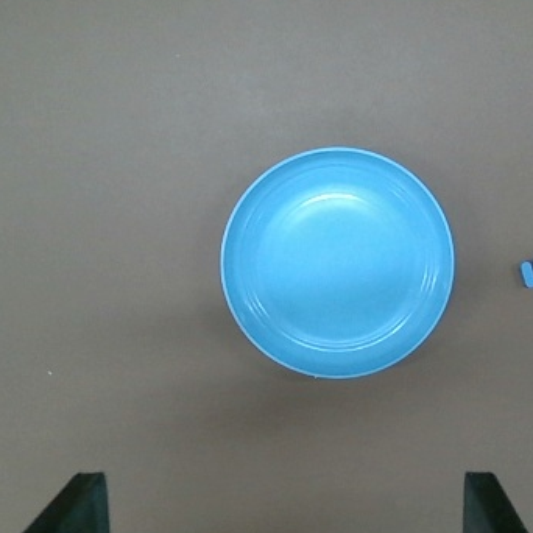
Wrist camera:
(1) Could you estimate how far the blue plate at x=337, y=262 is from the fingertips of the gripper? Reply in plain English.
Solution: The blue plate at x=337, y=262 is located 37.0 cm from the end effector's fingertips.
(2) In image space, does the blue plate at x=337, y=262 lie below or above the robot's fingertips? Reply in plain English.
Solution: In the 2D image, the blue plate at x=337, y=262 is above the robot's fingertips.
